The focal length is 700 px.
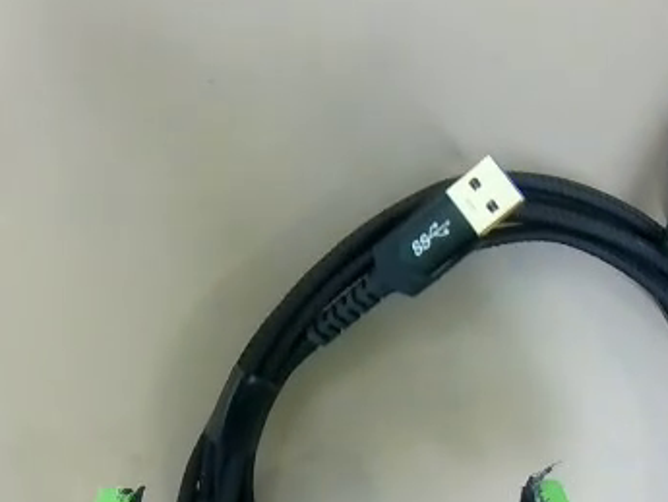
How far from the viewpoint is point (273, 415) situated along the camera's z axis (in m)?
0.177

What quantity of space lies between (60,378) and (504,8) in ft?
0.507

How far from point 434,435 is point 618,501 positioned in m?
0.057

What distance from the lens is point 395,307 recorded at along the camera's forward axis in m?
0.175

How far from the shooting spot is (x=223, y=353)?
178 mm

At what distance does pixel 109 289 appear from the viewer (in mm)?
179

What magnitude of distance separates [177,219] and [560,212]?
0.096 m

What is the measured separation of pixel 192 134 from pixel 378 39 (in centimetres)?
5.3

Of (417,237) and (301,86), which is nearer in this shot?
(417,237)

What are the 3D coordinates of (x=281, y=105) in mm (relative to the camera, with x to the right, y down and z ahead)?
(-13, -37, 175)

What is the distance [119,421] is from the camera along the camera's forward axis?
0.181 metres

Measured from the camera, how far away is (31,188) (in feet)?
0.585

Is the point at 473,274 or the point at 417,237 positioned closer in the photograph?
the point at 417,237

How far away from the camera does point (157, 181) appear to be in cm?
17.7

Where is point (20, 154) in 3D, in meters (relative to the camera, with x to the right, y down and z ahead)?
(-0.086, -0.028, 0.178)

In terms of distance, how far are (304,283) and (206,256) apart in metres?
0.030

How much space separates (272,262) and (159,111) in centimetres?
4.9

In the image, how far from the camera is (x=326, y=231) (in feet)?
0.576

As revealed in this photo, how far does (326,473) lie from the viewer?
17.8cm

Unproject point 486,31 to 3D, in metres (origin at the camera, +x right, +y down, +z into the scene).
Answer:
(0.039, -0.057, 0.172)

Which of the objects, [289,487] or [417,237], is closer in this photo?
[417,237]
